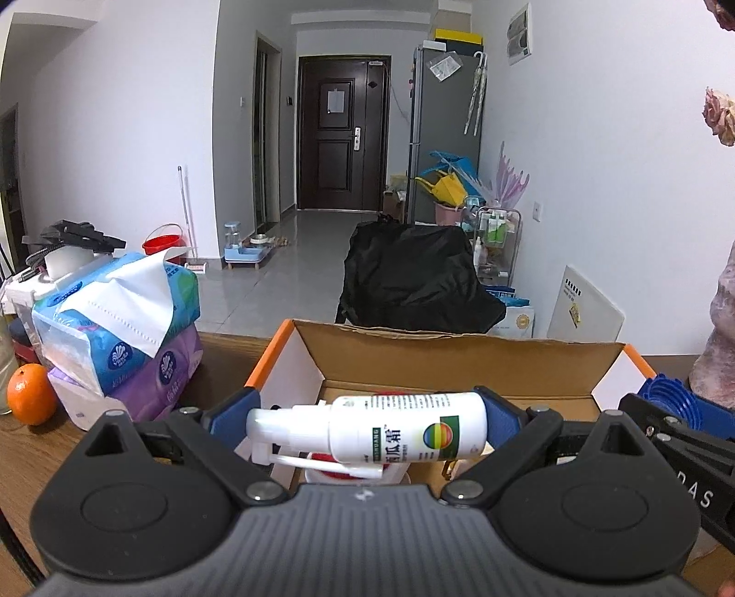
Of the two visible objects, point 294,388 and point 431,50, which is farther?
point 431,50

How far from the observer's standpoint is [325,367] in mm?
305

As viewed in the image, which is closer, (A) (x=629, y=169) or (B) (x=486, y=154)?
(A) (x=629, y=169)

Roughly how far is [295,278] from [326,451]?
7.713ft

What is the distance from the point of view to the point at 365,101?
3.77m

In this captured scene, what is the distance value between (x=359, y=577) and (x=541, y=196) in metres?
1.70

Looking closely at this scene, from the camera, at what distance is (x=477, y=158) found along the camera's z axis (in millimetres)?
2483

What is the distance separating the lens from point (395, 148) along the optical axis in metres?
4.05

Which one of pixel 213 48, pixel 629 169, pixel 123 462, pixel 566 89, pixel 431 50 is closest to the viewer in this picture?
pixel 123 462

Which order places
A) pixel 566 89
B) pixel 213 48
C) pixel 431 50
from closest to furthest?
pixel 566 89
pixel 213 48
pixel 431 50

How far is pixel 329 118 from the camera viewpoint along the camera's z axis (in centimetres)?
388.4

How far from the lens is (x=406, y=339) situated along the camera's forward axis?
0.28 meters

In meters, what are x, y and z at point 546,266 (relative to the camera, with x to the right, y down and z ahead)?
(0.806, -0.175, 1.374)

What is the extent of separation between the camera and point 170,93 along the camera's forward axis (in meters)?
1.86

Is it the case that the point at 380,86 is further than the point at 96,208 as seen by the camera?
Yes

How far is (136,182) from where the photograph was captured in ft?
7.05

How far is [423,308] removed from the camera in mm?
1287

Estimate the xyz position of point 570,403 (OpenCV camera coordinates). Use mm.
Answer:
(206, 98, 291)

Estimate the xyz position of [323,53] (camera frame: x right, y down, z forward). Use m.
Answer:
(-0.528, -3.157, 3.435)

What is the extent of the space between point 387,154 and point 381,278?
3.34 meters

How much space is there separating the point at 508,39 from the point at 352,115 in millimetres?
2682

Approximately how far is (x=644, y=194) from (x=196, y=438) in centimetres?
110.1

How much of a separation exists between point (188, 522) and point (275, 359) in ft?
0.66
